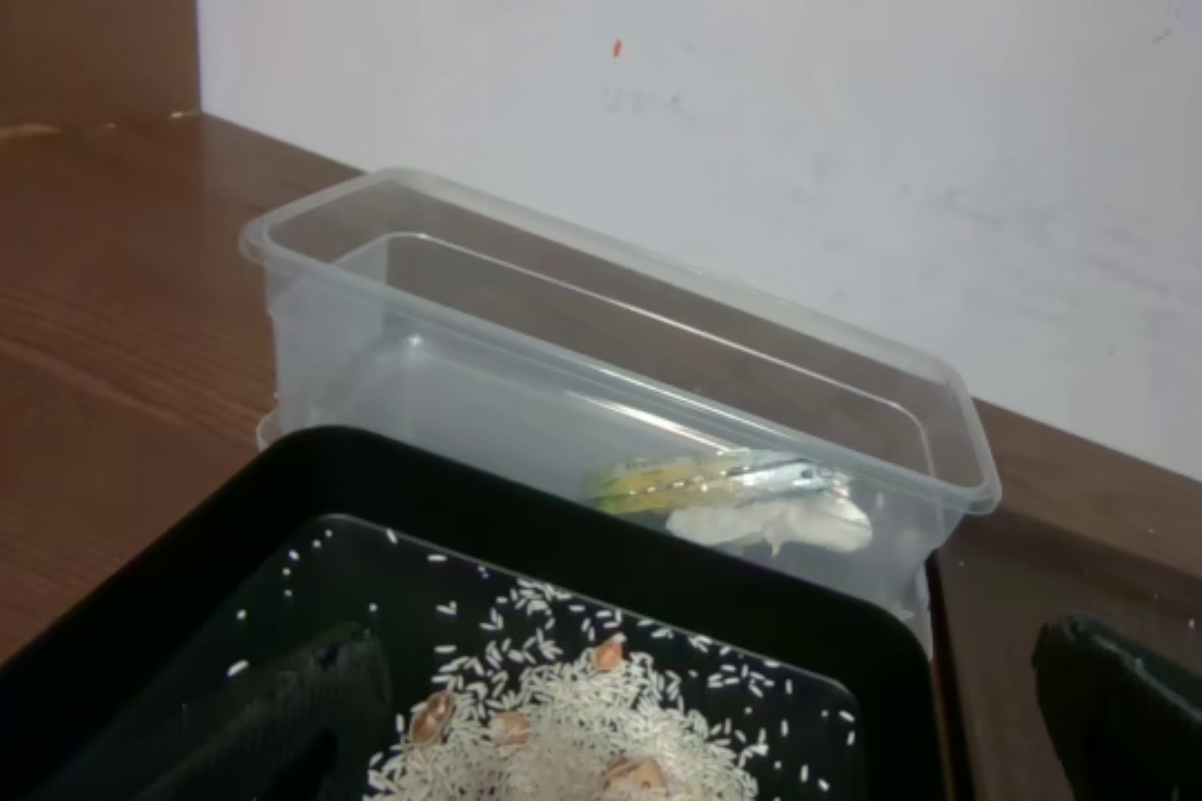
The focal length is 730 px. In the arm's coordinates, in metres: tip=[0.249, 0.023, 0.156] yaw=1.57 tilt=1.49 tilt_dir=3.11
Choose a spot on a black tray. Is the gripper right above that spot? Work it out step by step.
Black tray: pixel (134, 653)
Going straight down, the gripper lands: below the image
Error right in the image ≈ -0.130 m
Error up in the image ≈ 0.081 m
Image right, in the arm's axes = (cos(yaw), sin(yaw)) = (cos(1.57), sin(1.57)) = (0.001, 1.000)
Image up, in the arm's axes = (-sin(yaw), cos(yaw)) = (-1.000, 0.001)
Move = error right * image right + error up * image up = -0.130 * (0.001, 1.000) + 0.081 * (-1.000, 0.001) = (-0.081, -0.130) m
New position = tip + move = (0.249, 0.023) + (-0.081, -0.130) = (0.168, -0.107) m
Length of the move = sqrt((-0.081)^2 + (-0.130)^2) = 0.153 m
Lined up (within 0.02 m)? 0.153 >= 0.02, so no
